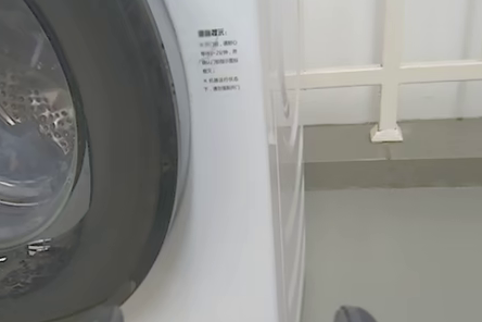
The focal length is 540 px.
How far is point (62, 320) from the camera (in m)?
0.50
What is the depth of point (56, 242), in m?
0.47
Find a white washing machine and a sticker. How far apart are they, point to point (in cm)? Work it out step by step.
White washing machine: at (93, 15), depth ≈ 34.6 cm
Sticker: at (218, 48), depth ≈ 37.8 cm
Difference in the image plane ≈ 8.2 cm
Depth difference = 37.8 - 34.6 = 3.2 cm
Total distance = sqrt(difference in the image plane^2 + depth difference^2) = sqrt(8.2^2 + 3.2^2) = 8.8 cm
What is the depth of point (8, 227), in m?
0.53
